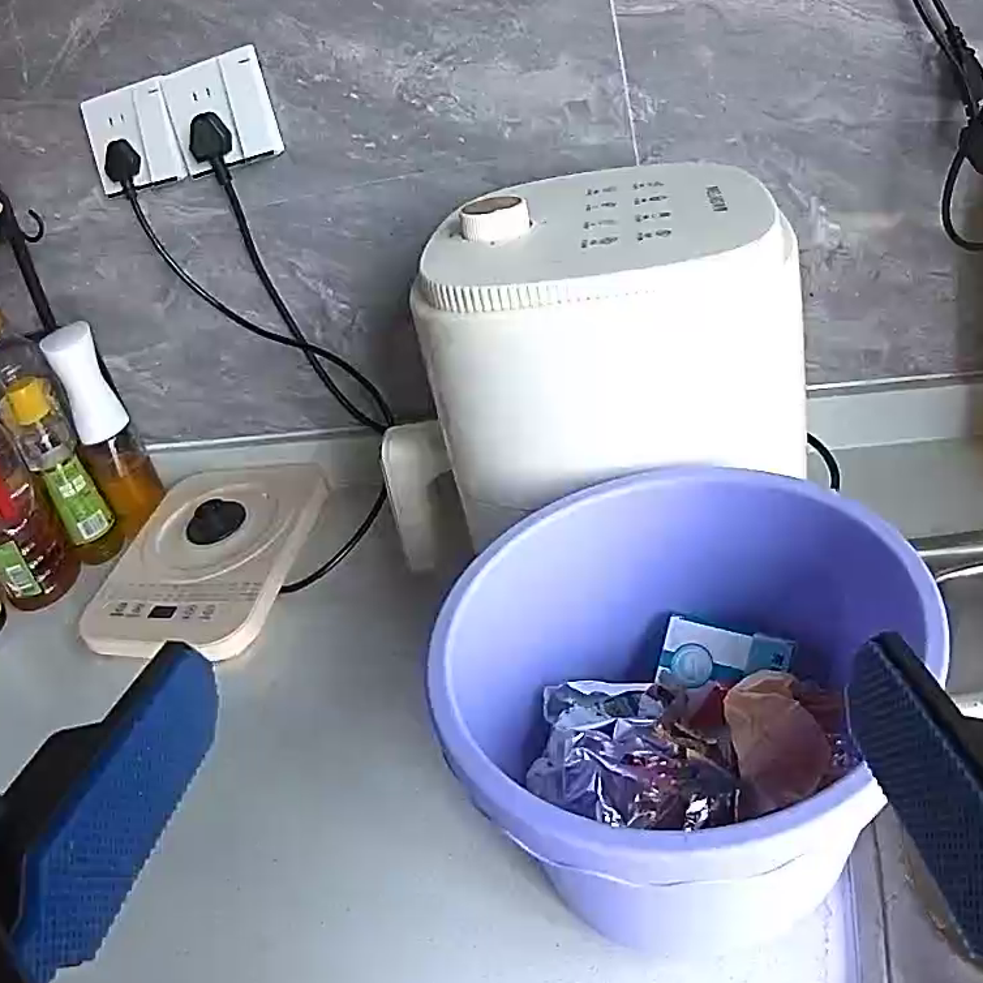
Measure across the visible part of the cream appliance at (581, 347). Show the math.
Physical size ≈ 18.6 cm
Edges: (429, 381), (800, 299)
Size in the image = √((800 - 429)² + (381 - 299)²) = 380 px
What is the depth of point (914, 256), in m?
0.541
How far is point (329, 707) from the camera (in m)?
0.486
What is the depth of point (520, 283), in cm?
35.4
